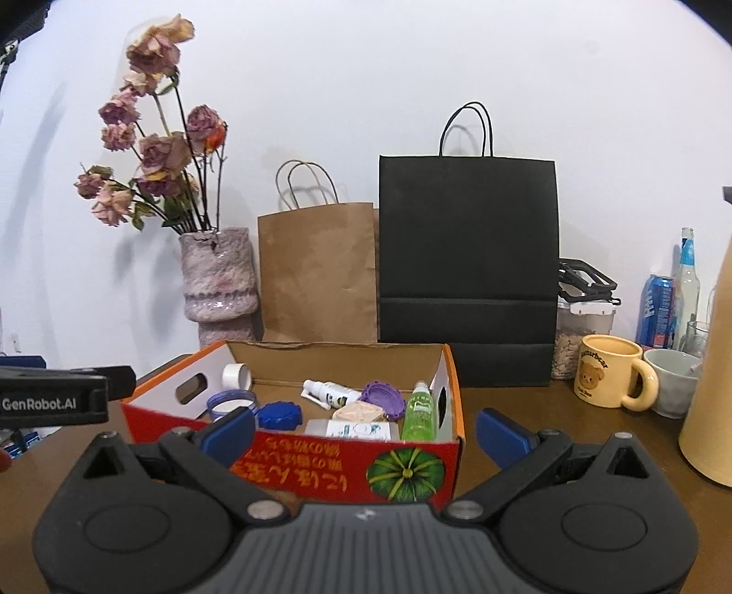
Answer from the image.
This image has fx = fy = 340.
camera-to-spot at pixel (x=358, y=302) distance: 51.8 cm
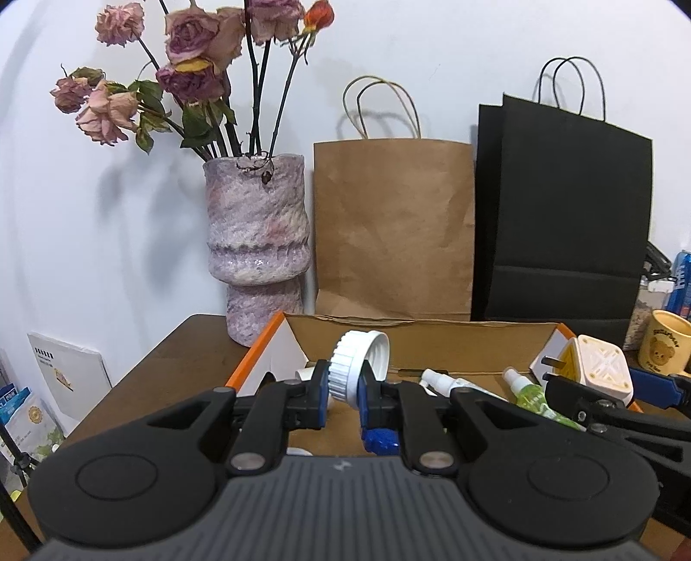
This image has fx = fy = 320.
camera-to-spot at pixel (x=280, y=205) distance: 34.9 cm
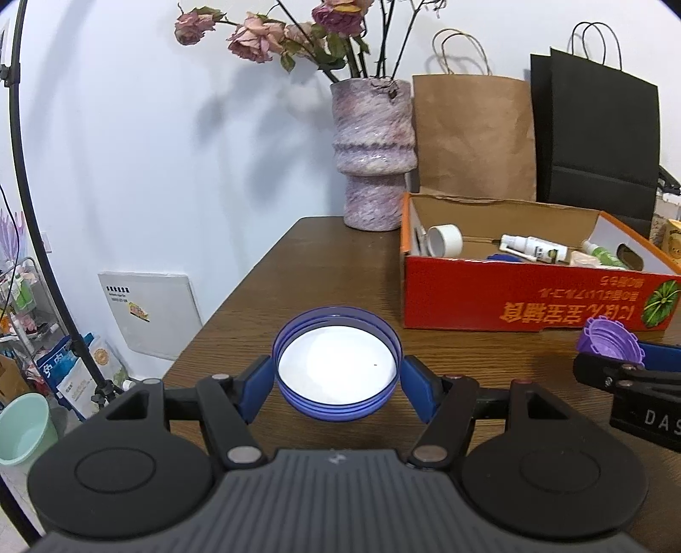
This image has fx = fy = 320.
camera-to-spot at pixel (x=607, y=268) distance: 20.2 cm
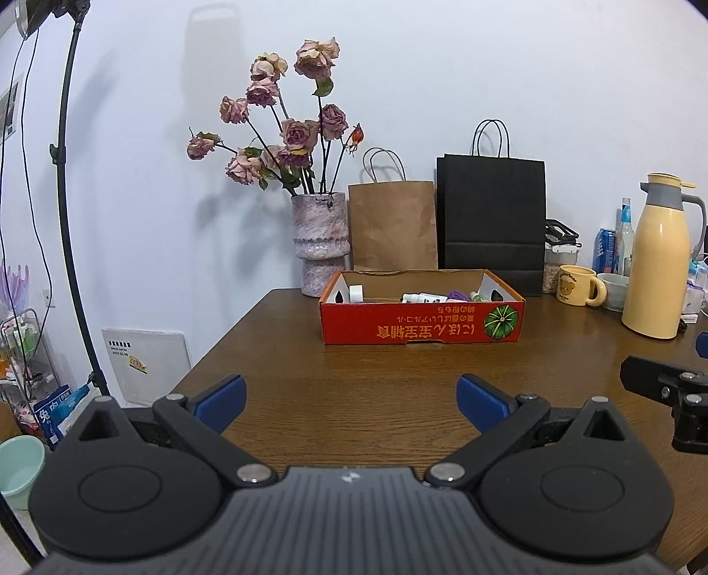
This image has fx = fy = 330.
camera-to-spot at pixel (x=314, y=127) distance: 59.2 cm
